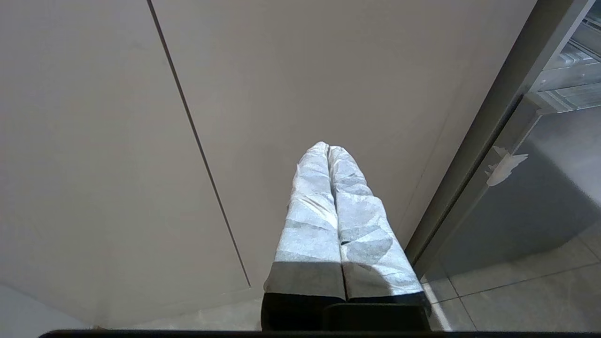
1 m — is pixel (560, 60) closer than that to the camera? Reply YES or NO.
YES
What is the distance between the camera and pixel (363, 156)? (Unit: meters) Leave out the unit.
0.620
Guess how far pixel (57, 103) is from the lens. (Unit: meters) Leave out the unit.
0.414
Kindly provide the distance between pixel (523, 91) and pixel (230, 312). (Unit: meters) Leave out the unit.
1.013
